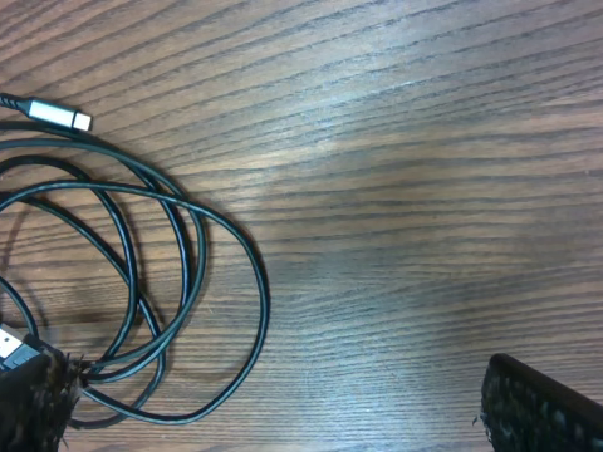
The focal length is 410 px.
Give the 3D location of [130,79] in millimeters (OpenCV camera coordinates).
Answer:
(-84, -72, 195)

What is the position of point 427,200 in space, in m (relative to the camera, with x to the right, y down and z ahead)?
(0.057, -0.012, 0.186)

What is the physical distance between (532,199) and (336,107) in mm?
94

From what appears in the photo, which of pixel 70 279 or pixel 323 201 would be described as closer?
pixel 323 201

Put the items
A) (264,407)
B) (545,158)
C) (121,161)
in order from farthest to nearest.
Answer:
(264,407)
(121,161)
(545,158)

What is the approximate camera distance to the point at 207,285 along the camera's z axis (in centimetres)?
21.5

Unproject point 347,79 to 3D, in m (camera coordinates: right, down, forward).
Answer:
(0.020, -0.064, 0.179)

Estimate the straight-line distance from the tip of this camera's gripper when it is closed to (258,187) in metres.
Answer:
0.117

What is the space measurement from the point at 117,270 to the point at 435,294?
16.6cm

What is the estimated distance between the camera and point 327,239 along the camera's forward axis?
19.8 cm

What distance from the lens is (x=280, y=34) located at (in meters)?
0.179

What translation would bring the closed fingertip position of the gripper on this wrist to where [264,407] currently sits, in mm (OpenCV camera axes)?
(-17, 68, 133)

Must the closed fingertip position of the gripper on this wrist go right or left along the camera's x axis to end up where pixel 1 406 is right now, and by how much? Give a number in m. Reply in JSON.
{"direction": "left", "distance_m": 0.049}

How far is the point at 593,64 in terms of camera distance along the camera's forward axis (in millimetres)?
163

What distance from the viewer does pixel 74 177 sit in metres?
0.212

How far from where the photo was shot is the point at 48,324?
9.46 inches

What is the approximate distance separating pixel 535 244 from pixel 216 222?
14.8cm

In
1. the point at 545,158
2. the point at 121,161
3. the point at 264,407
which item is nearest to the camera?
the point at 545,158

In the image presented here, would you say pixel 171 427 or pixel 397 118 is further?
pixel 171 427

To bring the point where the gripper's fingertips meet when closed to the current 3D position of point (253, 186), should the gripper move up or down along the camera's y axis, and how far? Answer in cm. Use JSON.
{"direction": "up", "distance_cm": 5.4}

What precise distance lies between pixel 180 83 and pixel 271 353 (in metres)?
0.145

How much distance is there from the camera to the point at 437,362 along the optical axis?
204mm

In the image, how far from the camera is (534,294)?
18.8 cm

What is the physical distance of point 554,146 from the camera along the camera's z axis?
0.564ft

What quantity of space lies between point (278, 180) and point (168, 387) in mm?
141

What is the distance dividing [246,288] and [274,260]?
2.2cm

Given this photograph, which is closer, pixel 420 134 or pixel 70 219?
pixel 420 134
